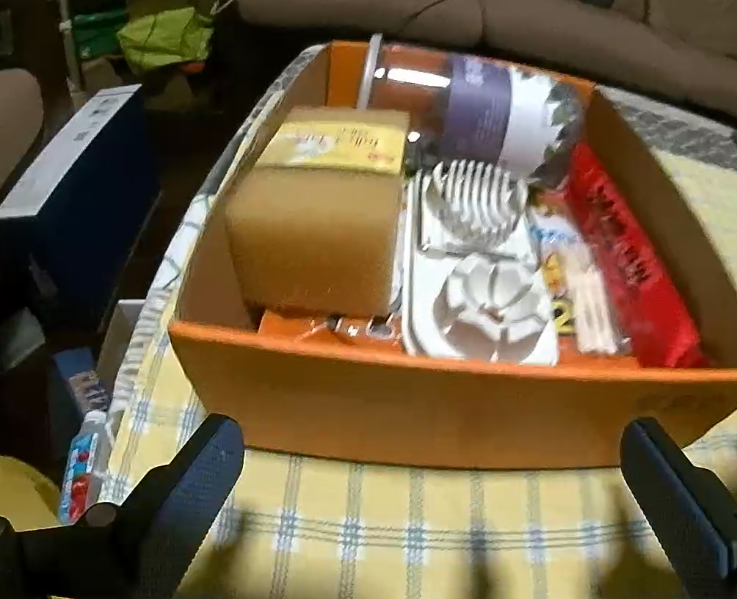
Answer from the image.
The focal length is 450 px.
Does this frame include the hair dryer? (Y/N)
N
Estimate the camera's range to the jar. A rough figure will do. Use a full sentence.
Looking through the camera, the jar is about 26 cm away.
Find the tablecloth. Give the pixel, then the depth in centimeters.
(435, 550), 17 cm
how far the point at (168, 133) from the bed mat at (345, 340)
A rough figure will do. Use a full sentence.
I don't see any bed mat in this image.
